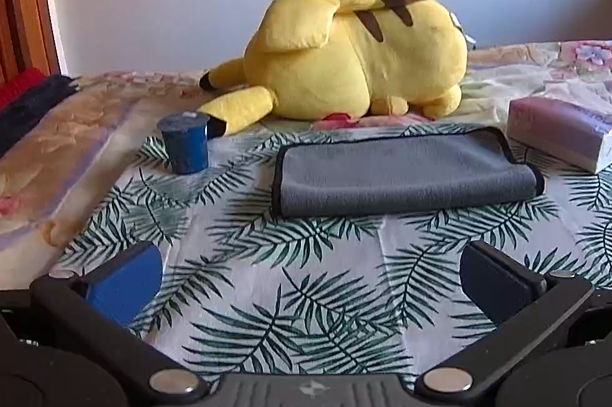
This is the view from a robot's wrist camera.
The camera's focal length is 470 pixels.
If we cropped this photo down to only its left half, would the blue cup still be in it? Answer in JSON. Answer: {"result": "yes"}
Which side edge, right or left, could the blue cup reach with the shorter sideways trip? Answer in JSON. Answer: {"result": "left"}
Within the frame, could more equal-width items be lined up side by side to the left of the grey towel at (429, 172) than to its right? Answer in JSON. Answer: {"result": "yes"}
